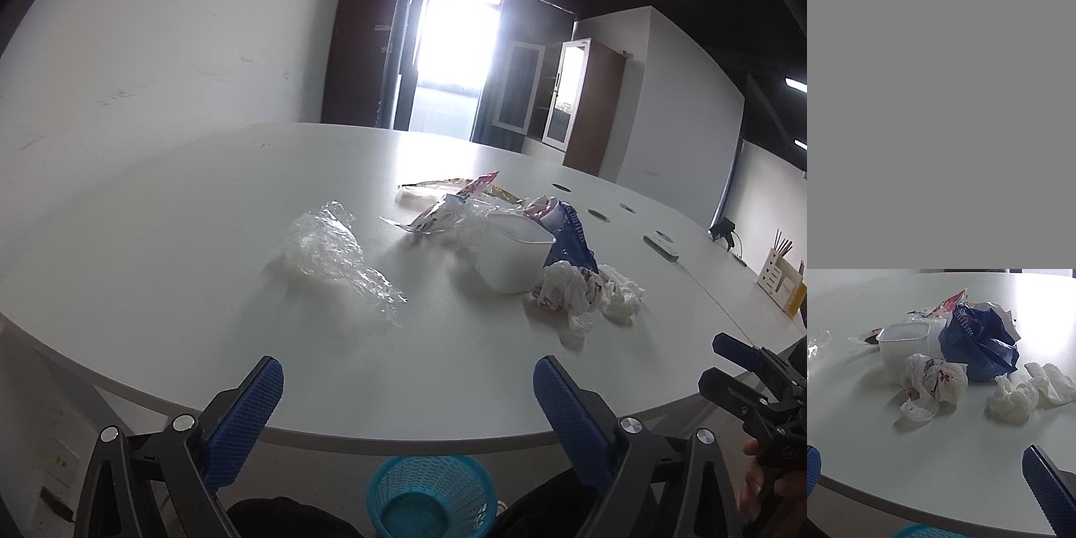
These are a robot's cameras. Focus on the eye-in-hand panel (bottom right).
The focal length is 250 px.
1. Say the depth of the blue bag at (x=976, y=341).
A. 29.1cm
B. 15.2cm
A
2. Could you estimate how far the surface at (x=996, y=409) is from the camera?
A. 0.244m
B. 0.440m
A
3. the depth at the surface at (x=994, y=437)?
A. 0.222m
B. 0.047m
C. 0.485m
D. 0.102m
A
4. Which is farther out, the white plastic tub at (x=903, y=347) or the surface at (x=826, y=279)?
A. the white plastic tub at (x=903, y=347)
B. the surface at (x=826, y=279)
B
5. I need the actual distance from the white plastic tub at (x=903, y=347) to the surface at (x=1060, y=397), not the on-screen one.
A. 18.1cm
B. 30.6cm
A
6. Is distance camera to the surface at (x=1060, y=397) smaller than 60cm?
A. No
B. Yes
B
